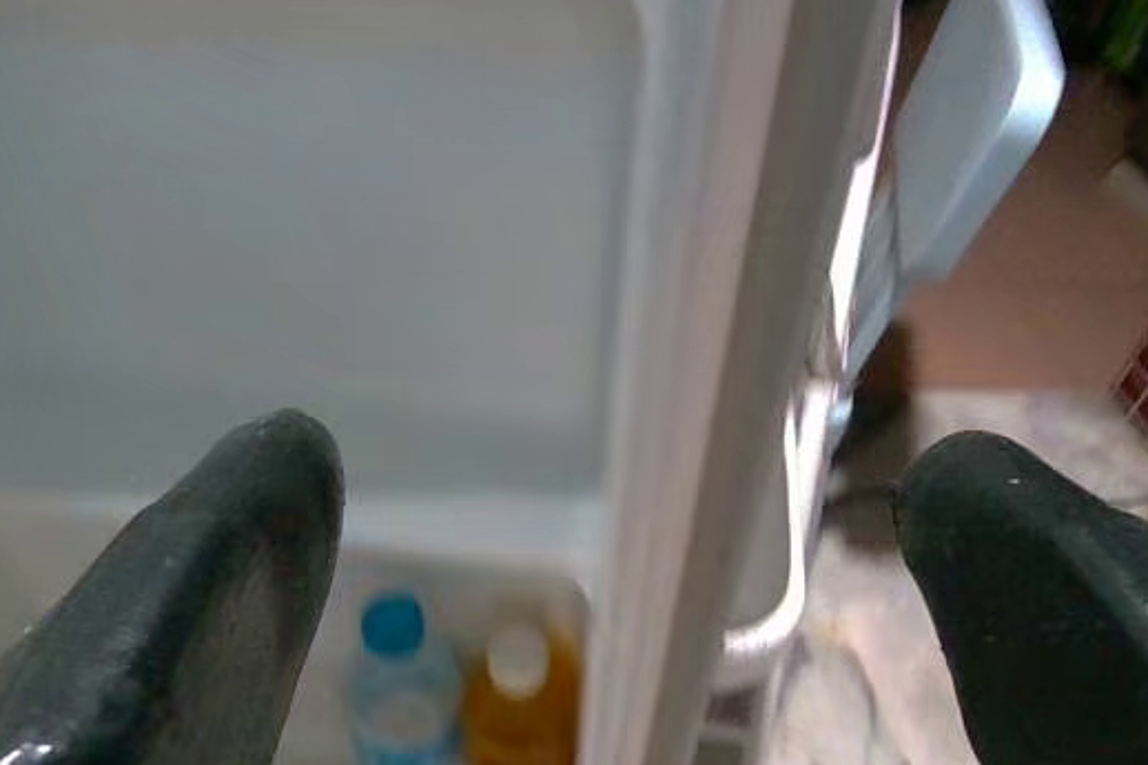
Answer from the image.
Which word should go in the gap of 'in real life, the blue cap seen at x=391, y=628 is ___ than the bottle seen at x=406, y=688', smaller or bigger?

smaller

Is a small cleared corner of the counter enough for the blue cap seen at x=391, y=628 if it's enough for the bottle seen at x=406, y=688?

yes

